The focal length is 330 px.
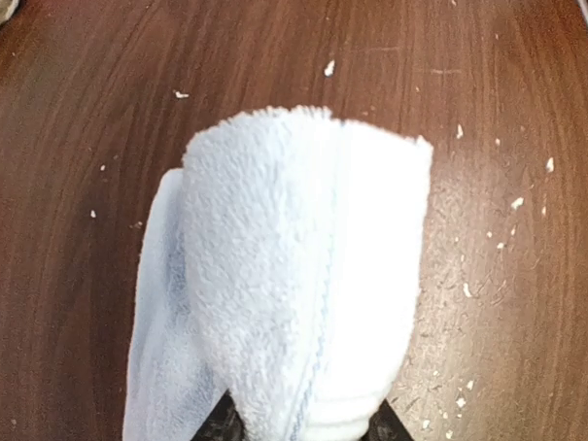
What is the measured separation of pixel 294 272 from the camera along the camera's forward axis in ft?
0.218

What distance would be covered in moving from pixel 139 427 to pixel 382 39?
201 mm

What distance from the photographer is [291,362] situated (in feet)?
0.210

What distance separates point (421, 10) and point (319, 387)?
0.583 feet

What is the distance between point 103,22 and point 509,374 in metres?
0.279

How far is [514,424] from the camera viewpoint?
103mm

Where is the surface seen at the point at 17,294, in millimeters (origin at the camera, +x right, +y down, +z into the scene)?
(-139, 36, 122)

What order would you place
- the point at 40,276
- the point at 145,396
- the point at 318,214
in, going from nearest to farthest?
the point at 318,214
the point at 145,396
the point at 40,276

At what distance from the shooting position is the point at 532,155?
0.125 m

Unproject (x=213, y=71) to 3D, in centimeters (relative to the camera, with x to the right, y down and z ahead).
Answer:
(-3.7, -6.8, 13.7)

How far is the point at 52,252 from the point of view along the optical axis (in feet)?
0.409

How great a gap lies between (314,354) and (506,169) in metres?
0.120

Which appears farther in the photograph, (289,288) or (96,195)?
(96,195)

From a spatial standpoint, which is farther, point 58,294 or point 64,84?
point 64,84

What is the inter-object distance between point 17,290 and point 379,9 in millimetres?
234

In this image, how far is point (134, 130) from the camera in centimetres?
13.3

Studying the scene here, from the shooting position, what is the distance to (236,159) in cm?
7.1

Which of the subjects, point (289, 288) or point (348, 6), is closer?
point (289, 288)

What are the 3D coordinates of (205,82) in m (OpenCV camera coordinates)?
(-0.040, -0.063, 0.136)

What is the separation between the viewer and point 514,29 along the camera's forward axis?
0.454ft

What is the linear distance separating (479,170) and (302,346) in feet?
0.359

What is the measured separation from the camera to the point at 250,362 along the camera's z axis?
0.218 feet

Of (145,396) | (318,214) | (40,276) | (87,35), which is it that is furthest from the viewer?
(87,35)
